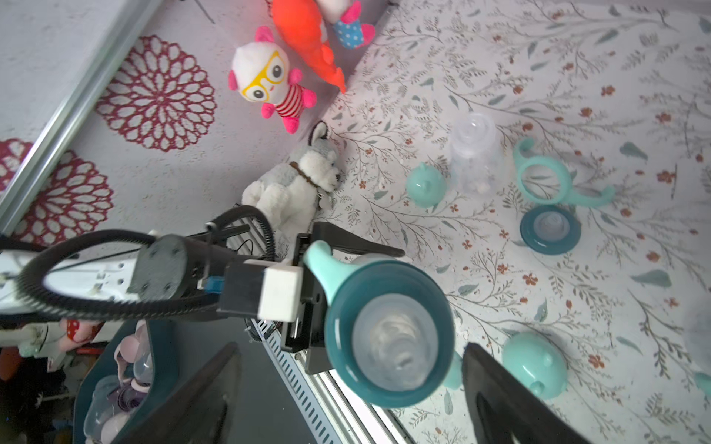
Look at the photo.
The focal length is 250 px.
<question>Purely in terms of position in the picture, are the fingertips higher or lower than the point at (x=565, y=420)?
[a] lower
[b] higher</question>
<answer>[b]</answer>
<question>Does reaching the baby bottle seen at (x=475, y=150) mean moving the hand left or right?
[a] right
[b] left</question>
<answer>[a]</answer>
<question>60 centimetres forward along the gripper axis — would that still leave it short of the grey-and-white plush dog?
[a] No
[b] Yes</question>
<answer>[a]</answer>
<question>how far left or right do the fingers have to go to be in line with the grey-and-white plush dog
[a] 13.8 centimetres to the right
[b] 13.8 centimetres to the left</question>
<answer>[b]</answer>
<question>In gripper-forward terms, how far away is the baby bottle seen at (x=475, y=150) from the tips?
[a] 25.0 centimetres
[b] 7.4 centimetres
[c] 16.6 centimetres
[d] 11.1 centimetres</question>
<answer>[a]</answer>
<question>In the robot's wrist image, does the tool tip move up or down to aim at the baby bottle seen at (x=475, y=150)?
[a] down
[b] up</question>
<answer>[b]</answer>
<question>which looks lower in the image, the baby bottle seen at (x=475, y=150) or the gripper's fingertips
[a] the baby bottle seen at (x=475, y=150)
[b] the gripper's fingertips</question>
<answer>[b]</answer>
